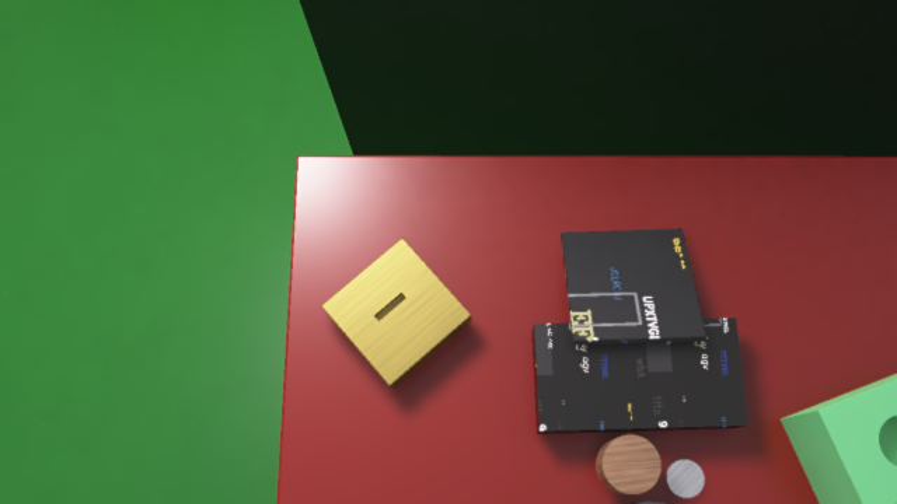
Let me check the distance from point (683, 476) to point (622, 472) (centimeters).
4.6

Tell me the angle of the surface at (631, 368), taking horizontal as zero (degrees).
0

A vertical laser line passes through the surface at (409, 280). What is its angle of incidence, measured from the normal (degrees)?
0

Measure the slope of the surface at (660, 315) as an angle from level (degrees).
22

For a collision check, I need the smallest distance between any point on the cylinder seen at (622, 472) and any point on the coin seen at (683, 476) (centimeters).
0.9

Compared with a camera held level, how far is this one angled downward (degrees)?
75

